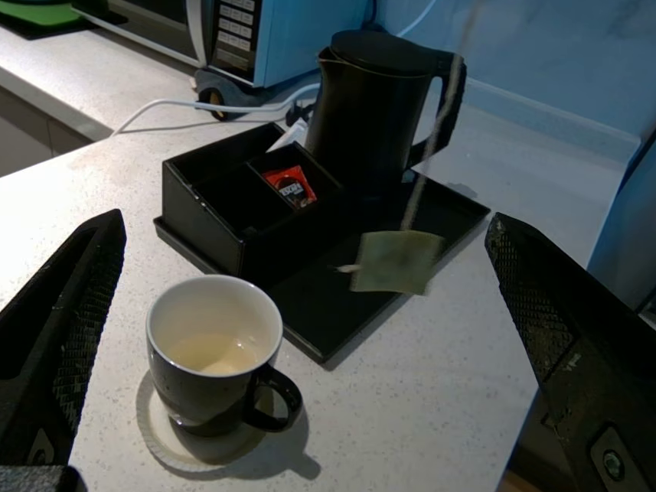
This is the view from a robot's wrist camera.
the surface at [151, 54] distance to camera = 89.6 cm
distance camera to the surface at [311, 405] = 40.8 cm
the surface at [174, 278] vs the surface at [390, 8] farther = the surface at [390, 8]
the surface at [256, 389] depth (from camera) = 34.4 cm
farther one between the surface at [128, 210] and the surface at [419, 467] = the surface at [128, 210]
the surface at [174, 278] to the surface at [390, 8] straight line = 77.9 cm
